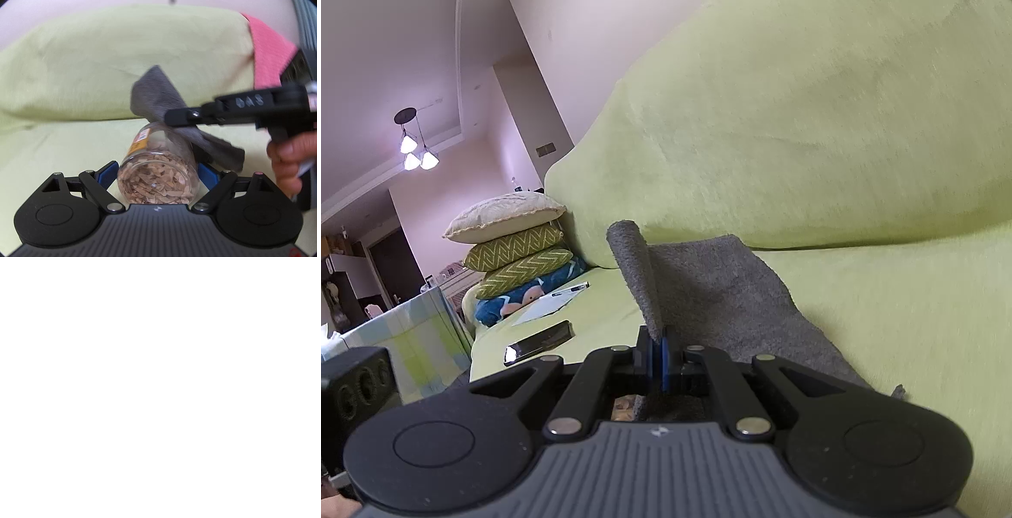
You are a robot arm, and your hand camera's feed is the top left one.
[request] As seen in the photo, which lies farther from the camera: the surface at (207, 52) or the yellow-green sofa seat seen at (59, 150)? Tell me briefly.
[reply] The surface at (207, 52).
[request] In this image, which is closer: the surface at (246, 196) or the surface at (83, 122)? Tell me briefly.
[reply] That's the surface at (246, 196).
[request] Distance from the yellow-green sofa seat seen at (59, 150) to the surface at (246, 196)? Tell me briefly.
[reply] About 36.1cm.
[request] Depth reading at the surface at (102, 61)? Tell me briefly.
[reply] Depth: 34.1cm.
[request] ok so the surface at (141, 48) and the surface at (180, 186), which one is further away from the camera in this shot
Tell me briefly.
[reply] It would be the surface at (141, 48).
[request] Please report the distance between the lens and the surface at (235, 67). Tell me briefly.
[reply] 41.9cm.
